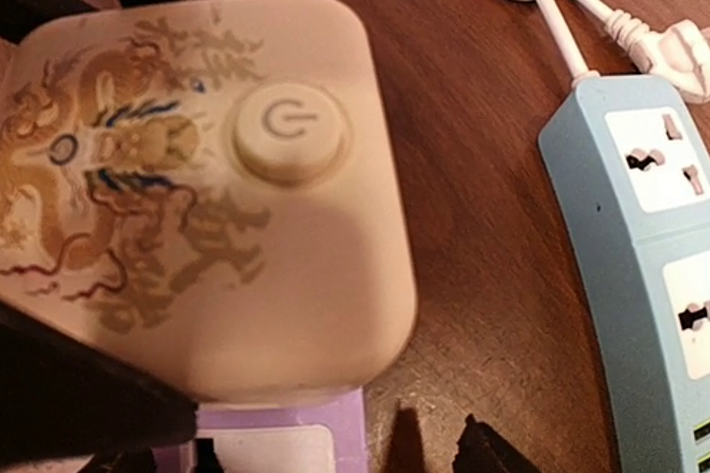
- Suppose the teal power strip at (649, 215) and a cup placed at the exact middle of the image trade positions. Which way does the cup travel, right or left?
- right
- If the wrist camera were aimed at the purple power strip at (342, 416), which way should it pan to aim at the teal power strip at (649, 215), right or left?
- right
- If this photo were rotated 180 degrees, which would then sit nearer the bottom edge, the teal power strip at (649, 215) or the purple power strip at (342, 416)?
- the teal power strip
